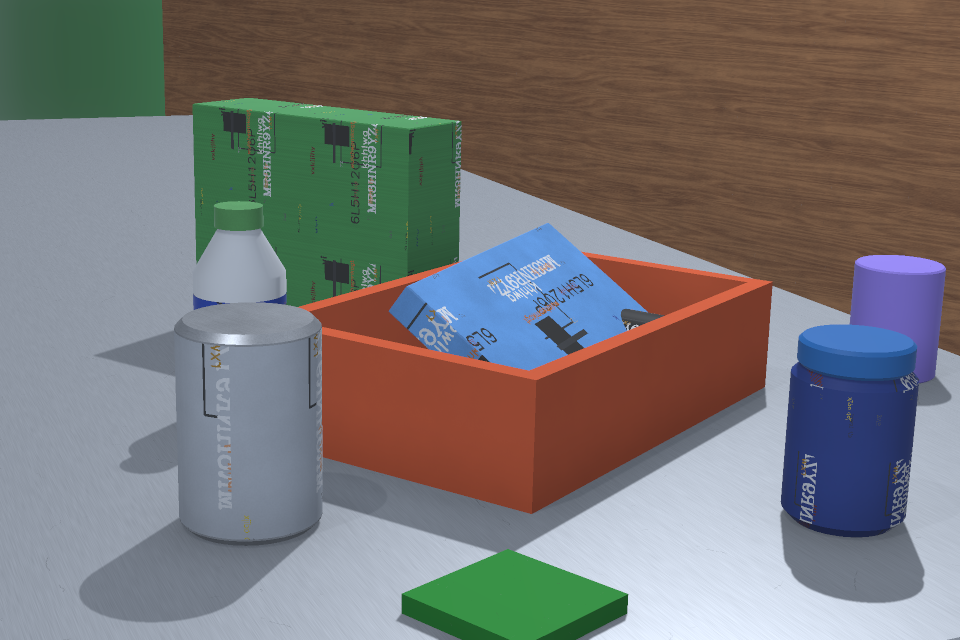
1. From where the camera stands, is point x=281, y=26 or the box at x=332, y=189 closer?
the box at x=332, y=189
2. From where this photo was taken, how far away is the tile at x=514, y=601?
68.7 cm
3. Depth to the cylinder at x=902, y=302, please.
105.5 cm
4. Please report the distance between the lens and point x=209, y=552.
75.7 cm
5. Find the real distance, not the image one, between point x=242, y=347 and the tile at x=514, y=601.
18.0 cm
6. is the camera less than 40 cm away from point x=242, y=347
(yes/no)
no
7. How far does the camera sit from point x=249, y=76?
593.1 cm
